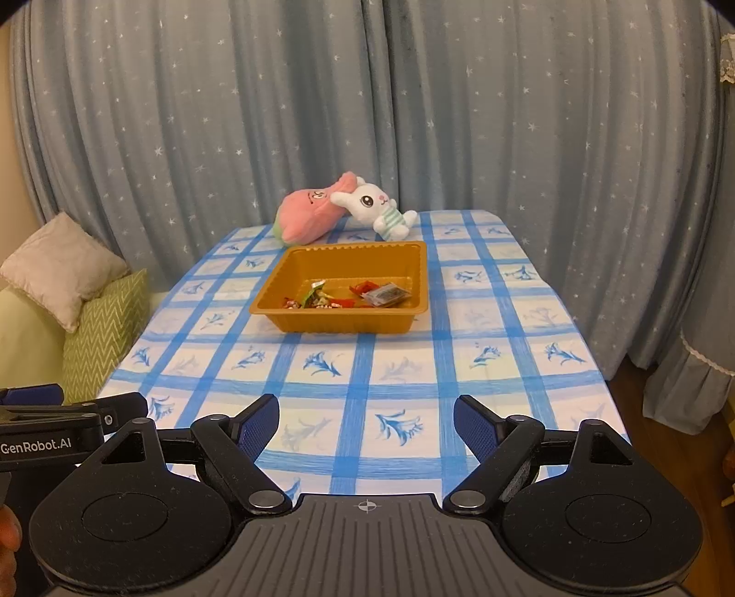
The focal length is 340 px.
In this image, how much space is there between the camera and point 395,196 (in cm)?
96.4

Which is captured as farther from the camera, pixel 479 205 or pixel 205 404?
pixel 479 205

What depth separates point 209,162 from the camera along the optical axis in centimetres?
93.5

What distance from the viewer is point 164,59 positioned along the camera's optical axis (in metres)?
0.706

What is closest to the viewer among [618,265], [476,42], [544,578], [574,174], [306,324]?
[544,578]

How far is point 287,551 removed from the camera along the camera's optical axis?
44mm

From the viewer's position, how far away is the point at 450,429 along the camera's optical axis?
1.236ft

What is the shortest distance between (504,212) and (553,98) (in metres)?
0.403

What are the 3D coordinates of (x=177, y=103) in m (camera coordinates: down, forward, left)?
(-0.675, 0.806, 0.596)

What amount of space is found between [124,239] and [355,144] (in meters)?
0.981

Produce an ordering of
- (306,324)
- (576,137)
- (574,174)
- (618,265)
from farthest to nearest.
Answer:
(618,265) > (574,174) > (576,137) > (306,324)

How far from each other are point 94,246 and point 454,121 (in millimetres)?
1386

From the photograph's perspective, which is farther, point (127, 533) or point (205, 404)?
point (205, 404)

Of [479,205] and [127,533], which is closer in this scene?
[127,533]

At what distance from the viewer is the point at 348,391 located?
1.457 ft

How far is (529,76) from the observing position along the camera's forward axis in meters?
0.702

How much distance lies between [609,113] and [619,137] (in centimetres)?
8.6

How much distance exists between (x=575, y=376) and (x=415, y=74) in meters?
0.826

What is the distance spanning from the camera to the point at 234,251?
871 millimetres

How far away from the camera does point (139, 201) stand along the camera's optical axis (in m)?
1.052

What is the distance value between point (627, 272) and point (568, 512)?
1327 millimetres

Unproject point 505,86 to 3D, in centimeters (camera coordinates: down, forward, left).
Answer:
(-65.1, 74.7, -39.1)

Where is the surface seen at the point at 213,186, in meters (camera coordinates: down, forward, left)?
(-0.430, 0.991, 0.501)
